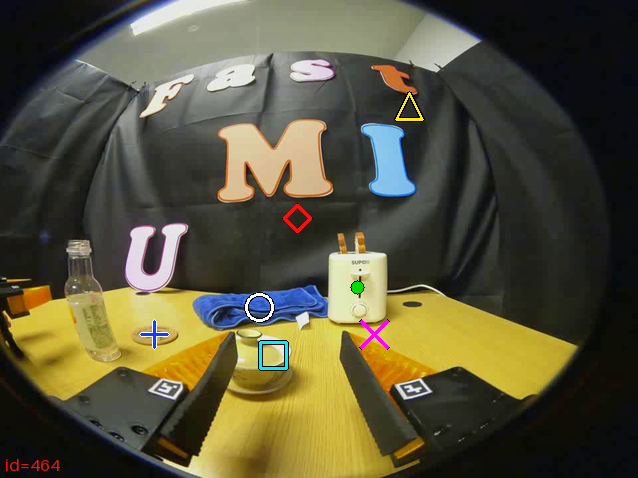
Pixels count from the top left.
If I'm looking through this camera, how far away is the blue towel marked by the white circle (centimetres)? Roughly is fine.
53 centimetres
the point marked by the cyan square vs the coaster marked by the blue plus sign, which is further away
The coaster marked by the blue plus sign
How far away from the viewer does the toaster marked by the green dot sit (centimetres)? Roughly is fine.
48 centimetres
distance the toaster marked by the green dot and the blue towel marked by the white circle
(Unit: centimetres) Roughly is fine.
27 centimetres
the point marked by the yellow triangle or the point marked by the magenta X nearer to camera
The point marked by the magenta X
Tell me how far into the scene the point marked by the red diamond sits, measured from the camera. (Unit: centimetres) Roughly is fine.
76 centimetres
